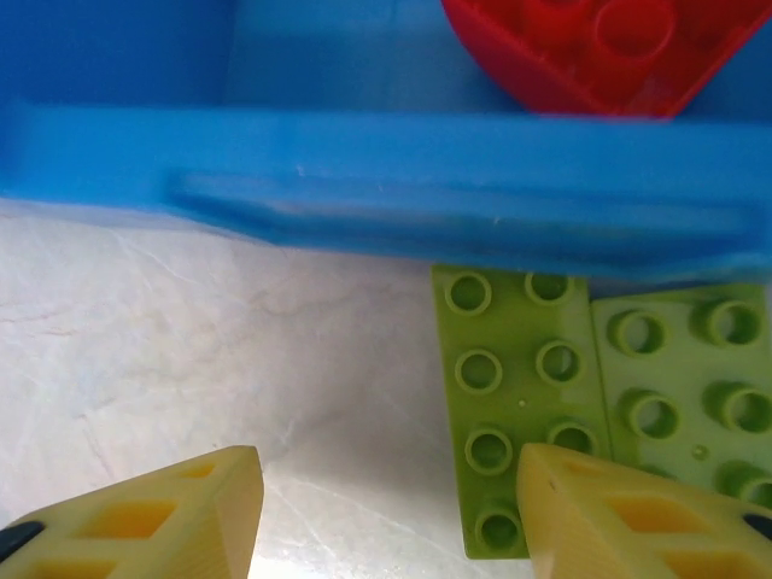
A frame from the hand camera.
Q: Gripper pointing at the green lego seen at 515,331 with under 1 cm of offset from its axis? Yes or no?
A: no
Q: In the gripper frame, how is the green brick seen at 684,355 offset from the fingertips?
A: In the end effector's own frame, reaching the green brick seen at 684,355 takes a move of 5.8 cm right, 2.0 cm up and 1.0 cm forward.
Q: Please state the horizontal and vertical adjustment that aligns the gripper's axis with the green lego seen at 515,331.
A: To center the green lego seen at 515,331 on the tool axis, the gripper moves 2.7 cm right and 2.2 cm up.
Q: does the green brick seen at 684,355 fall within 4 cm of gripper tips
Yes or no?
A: no
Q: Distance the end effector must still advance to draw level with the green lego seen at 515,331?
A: Along the tool axis, the green lego seen at 515,331 sits beyond the tool tip by 1.7 cm.
